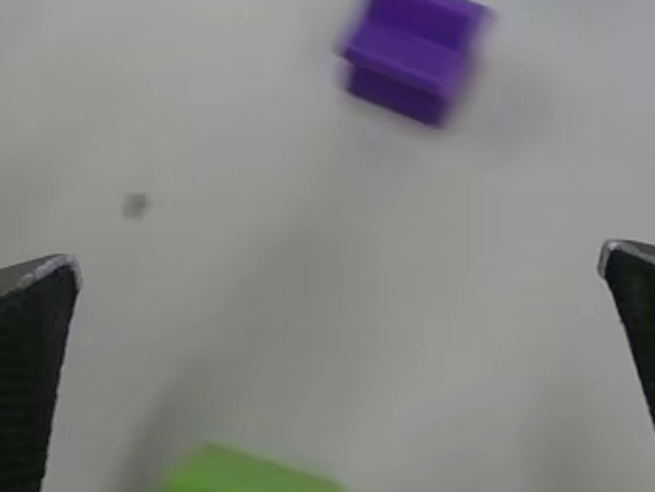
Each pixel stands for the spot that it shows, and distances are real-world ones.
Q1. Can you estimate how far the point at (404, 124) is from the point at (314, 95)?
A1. 0.026 meters

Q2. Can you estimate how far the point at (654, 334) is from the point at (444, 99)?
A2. 0.110 meters

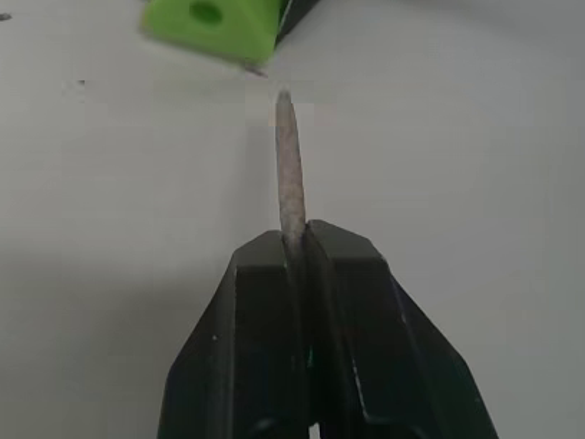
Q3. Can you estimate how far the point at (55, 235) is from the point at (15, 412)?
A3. 0.034 meters

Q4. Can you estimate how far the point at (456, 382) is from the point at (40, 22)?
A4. 0.115 meters

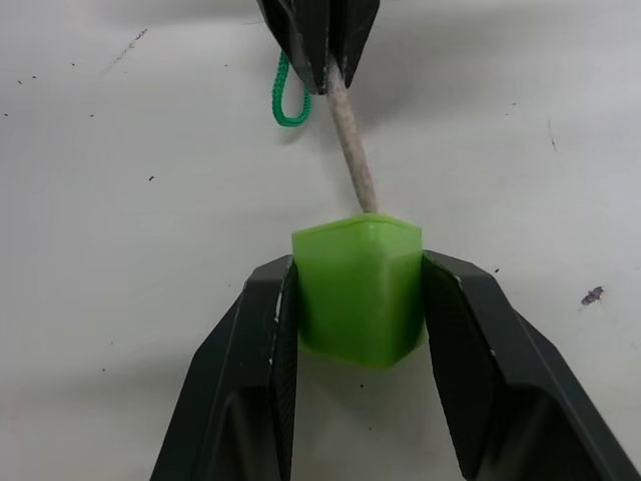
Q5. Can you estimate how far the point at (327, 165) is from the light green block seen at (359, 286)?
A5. 0.041 meters

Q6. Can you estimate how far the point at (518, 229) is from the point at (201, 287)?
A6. 0.083 meters

